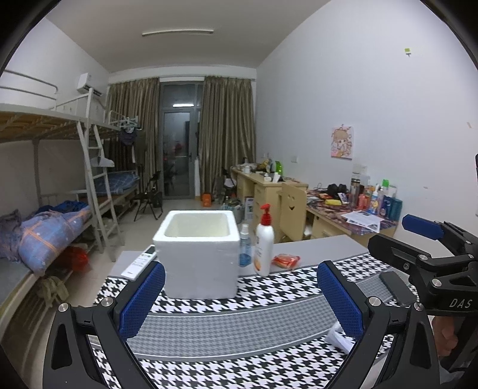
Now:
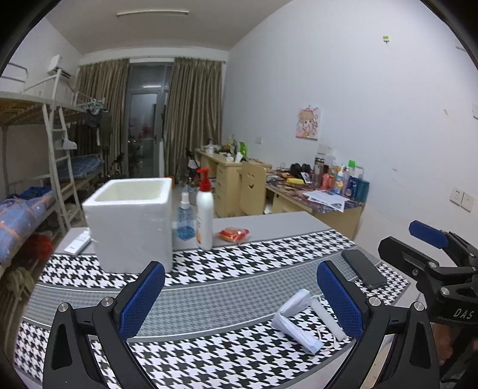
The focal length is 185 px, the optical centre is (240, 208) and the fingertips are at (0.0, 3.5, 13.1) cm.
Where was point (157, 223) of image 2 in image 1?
[230, 258]
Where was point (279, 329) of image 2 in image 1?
[331, 342]
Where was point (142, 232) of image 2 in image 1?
[214, 265]
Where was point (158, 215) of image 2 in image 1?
[232, 251]
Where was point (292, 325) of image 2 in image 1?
[344, 339]
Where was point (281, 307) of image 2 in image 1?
[333, 325]
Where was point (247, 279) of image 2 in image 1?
[302, 302]
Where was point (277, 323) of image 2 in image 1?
[330, 338]
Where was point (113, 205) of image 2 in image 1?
[186, 241]
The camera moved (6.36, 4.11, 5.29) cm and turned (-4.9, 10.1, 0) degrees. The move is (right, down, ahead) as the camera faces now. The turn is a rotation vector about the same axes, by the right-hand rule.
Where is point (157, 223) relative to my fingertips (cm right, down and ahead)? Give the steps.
Same point in image 1: (230, 258)
Lens distortion: too large to triangulate
Depth by eye ≈ 30.4 cm
Right of the camera ≈ -14.8 cm
Down from the camera ≈ 2.8 cm
From the fingertips = (right, down, depth) - fingertips = (-14.8, 2.8, 30.4) - (0.0, 3.5, 13.1) = (-14.8, -0.7, 17.3) cm
If I closed now, would that point be between the fingertips? no
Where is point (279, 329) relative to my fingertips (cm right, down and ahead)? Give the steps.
Same point in image 1: (331, 342)
Lens distortion: too large to triangulate
Depth by eye ≈ 24.4 cm
Right of the camera ≈ 6.3 cm
Down from the camera ≈ 19.3 cm
From the fingertips = (right, down, depth) - fingertips = (6.3, 19.3, 24.4) - (0.0, 3.5, 13.1) = (6.3, 15.8, 11.3) cm
If I closed now, would that point be between the fingertips? no
